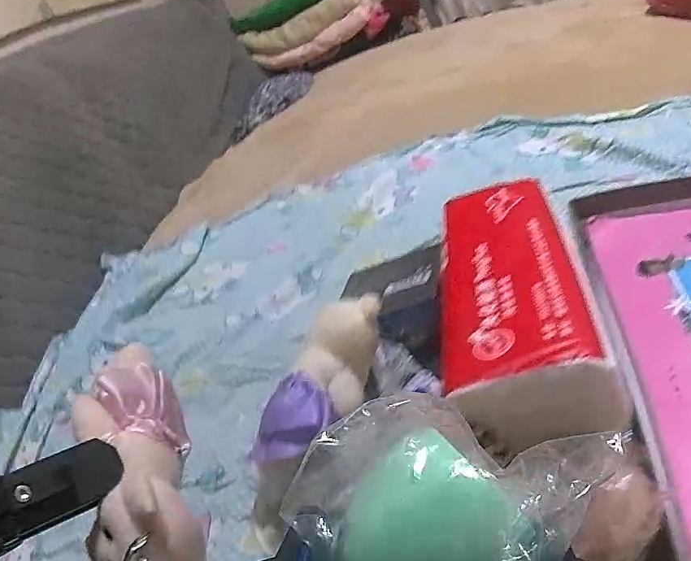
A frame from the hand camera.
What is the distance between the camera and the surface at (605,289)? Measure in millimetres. About 301 millimetres from the camera.
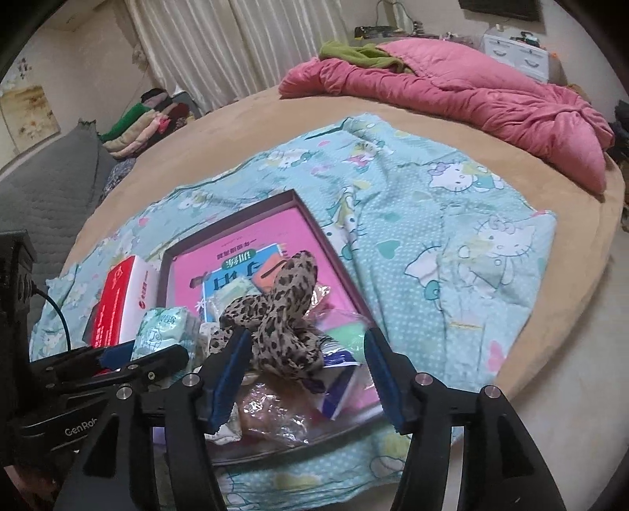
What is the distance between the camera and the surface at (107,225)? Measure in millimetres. About 626 millimetres from the camera.
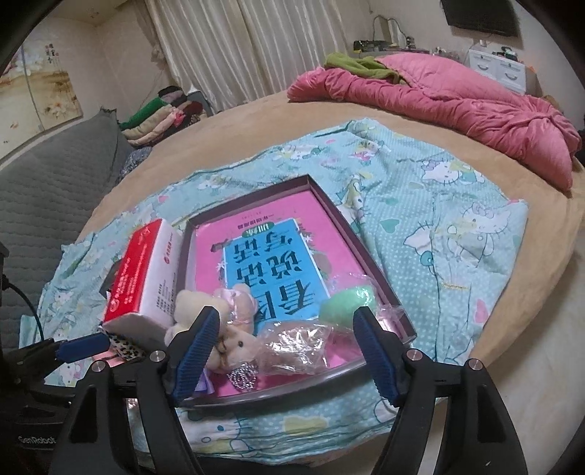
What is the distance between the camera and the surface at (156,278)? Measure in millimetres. About 233 millimetres from the camera.
